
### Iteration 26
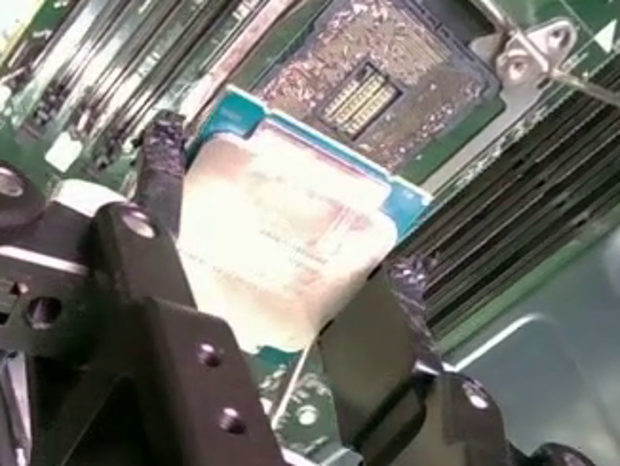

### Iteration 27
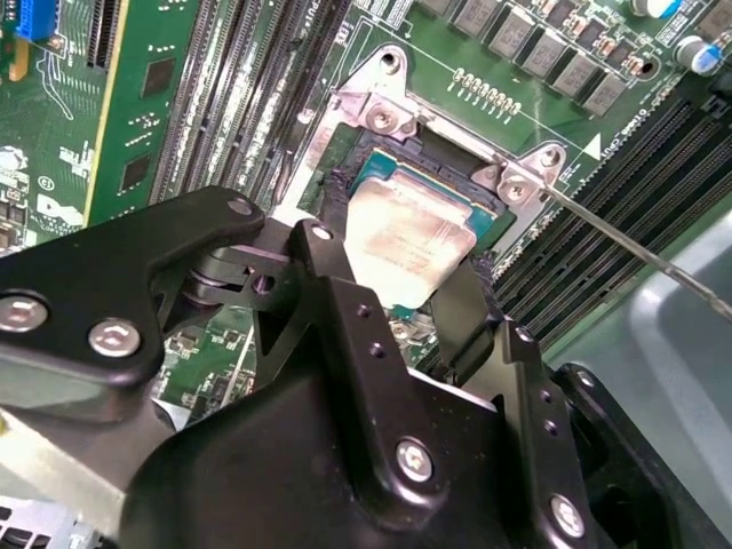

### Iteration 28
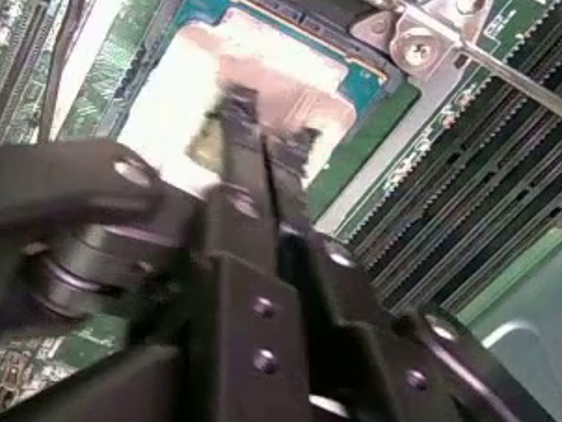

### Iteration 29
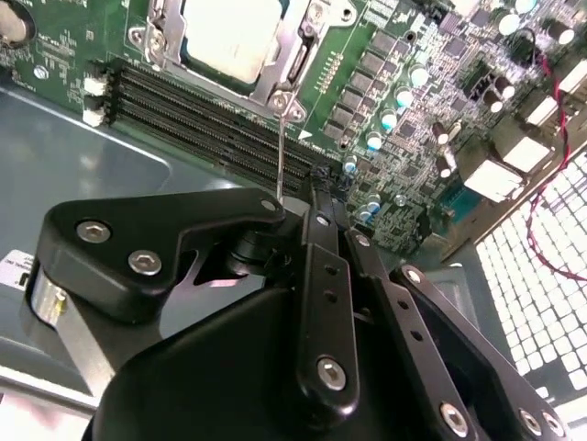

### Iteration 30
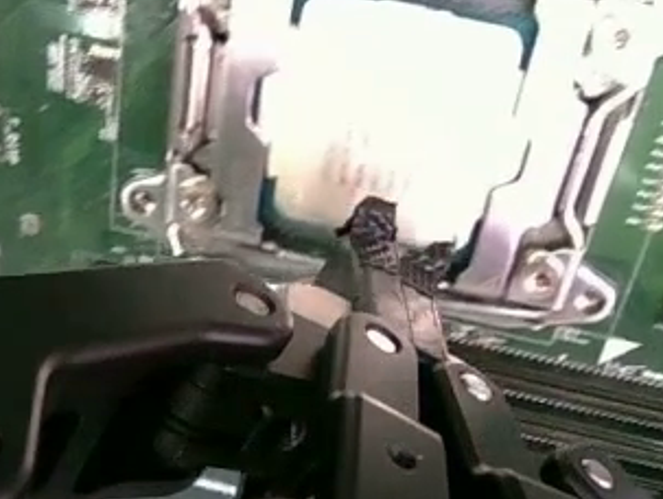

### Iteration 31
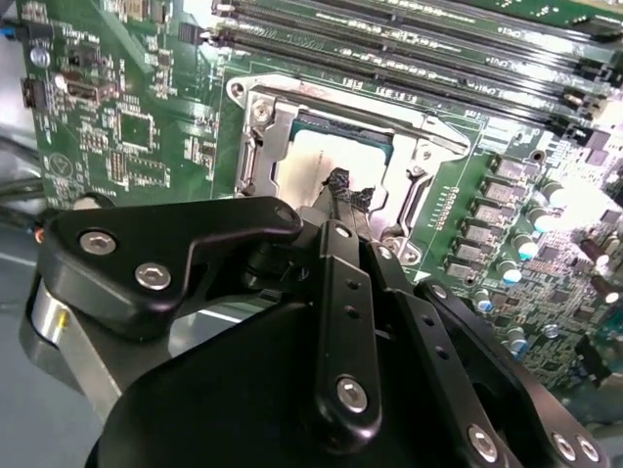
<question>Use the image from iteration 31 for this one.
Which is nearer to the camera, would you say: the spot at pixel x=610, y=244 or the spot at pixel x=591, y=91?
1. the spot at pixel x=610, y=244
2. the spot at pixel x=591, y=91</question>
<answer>2</answer>
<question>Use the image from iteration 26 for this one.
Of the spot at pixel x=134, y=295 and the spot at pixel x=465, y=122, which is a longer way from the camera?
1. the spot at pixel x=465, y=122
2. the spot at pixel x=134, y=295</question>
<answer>1</answer>
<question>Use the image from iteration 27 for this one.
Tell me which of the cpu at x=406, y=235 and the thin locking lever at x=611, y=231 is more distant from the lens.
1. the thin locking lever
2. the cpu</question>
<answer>2</answer>
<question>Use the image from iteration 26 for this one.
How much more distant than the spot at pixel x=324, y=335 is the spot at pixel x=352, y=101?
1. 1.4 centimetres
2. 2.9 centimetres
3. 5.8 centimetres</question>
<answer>3</answer>
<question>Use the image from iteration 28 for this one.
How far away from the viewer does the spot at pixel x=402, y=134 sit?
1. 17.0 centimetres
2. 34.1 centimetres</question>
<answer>1</answer>
